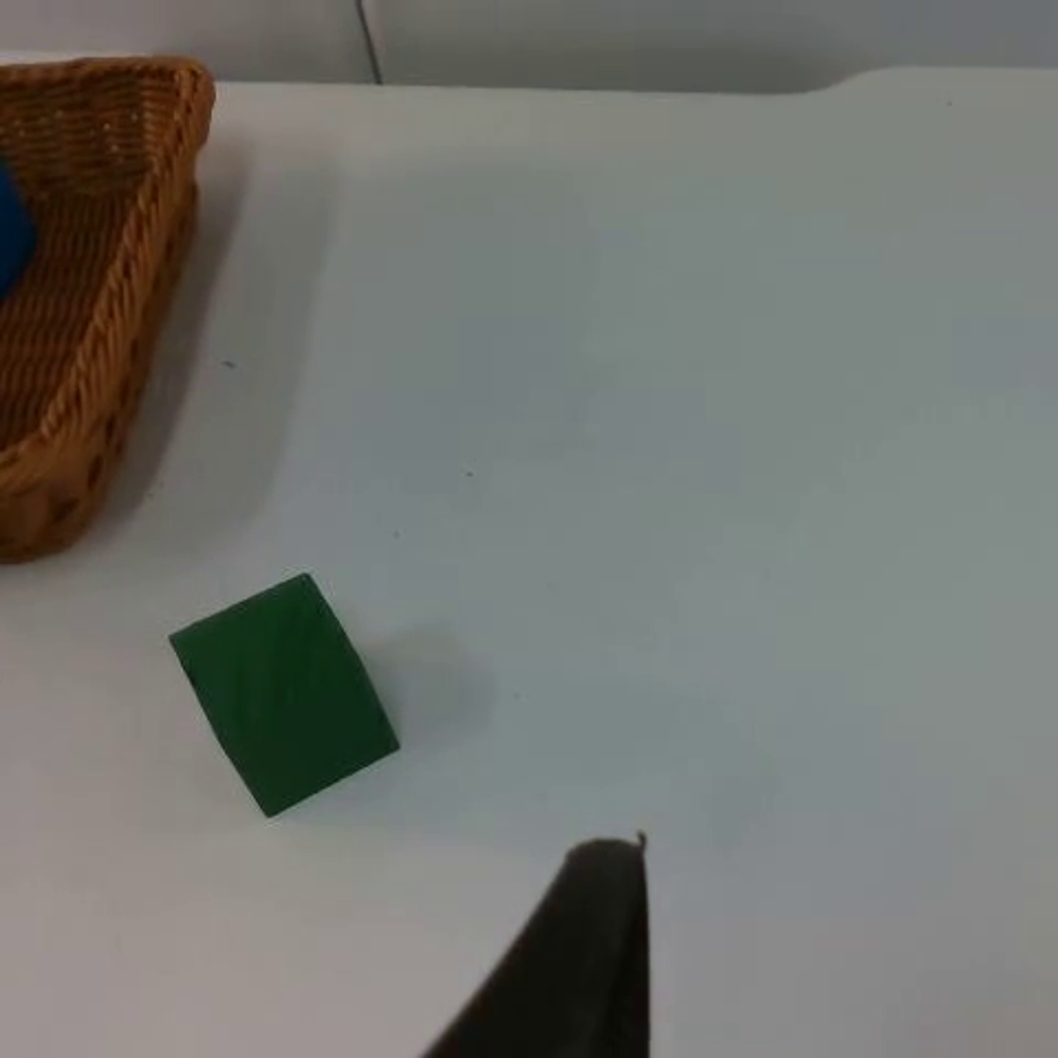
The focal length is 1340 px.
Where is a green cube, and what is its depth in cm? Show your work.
Pixel: (276, 673)
Edge pixels: (241, 603), (331, 784)
Size in the image = √((331 − 241)² + (784 − 603)²) = 202 px
True size ≈ 6.8 cm
Distance from the camera = focal length × true size ÷ size in the image = 1340 × 6.8 ÷ 202 = 45.1 cm
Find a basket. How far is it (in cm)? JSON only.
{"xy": [100, 133], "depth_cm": 66.5}
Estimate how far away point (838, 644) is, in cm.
48.4
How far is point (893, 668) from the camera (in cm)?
47.6
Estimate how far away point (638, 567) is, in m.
0.513
